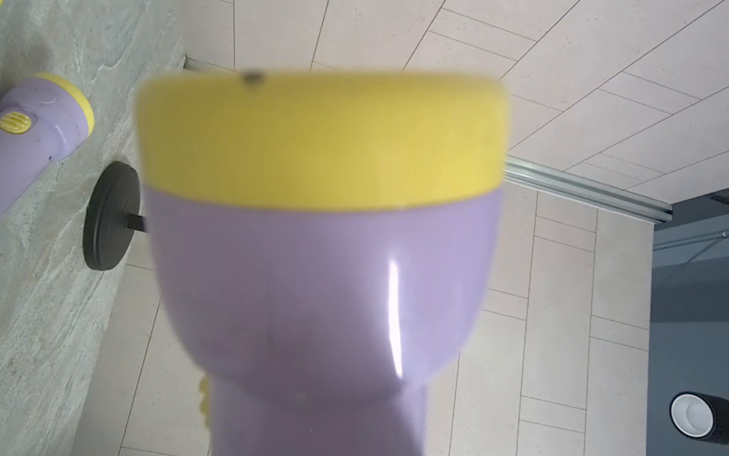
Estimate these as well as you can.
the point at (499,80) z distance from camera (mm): 601
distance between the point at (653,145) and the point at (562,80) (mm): 217
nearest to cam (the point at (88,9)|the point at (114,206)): point at (88,9)
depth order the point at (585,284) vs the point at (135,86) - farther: point at (585,284)
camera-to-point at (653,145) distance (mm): 692
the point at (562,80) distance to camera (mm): 591
